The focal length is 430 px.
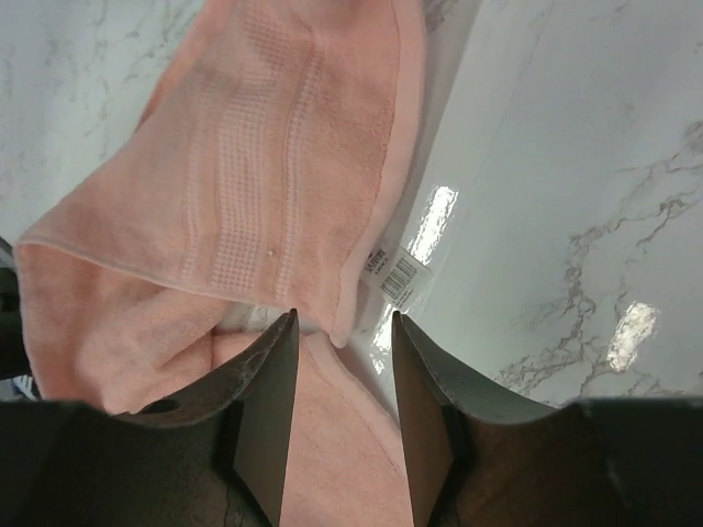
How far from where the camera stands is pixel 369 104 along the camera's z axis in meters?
0.232

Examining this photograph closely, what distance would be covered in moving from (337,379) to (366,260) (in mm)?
77

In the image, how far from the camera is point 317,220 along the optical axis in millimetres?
266

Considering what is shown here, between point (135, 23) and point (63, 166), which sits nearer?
point (135, 23)

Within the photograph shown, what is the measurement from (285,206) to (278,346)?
0.164 m

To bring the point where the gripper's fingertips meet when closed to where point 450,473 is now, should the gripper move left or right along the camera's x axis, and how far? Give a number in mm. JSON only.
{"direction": "right", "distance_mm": 17}

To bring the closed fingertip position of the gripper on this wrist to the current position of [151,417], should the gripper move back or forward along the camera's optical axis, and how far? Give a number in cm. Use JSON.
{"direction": "back", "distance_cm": 8.1}

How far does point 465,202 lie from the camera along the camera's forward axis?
0.227m

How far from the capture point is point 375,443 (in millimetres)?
260

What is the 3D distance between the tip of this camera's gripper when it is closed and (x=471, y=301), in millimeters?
104

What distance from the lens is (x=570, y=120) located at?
202 millimetres

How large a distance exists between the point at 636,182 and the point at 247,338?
0.242 m

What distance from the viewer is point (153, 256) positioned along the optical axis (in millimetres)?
285

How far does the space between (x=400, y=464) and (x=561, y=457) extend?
9.37 inches

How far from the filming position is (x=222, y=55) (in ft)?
0.841

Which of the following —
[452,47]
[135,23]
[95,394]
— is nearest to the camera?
[452,47]

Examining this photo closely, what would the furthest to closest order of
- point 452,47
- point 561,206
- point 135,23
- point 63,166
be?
point 63,166, point 135,23, point 452,47, point 561,206

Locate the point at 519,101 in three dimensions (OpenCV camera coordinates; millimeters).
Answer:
(84, -81, 212)

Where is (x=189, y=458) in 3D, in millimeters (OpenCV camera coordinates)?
(-19, 23, 50)

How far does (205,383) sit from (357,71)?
0.199 meters

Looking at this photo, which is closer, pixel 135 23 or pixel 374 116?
pixel 374 116

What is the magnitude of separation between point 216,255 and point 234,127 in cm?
8.0

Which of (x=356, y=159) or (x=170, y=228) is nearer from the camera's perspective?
(x=356, y=159)

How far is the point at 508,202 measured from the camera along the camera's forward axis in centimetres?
21.7

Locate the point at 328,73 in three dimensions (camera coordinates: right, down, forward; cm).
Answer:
(-1.1, -10.7, 23.8)

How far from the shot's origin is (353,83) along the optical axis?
235 mm

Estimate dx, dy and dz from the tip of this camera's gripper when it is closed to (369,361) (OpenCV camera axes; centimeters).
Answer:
(1.4, 3.8, 11.0)
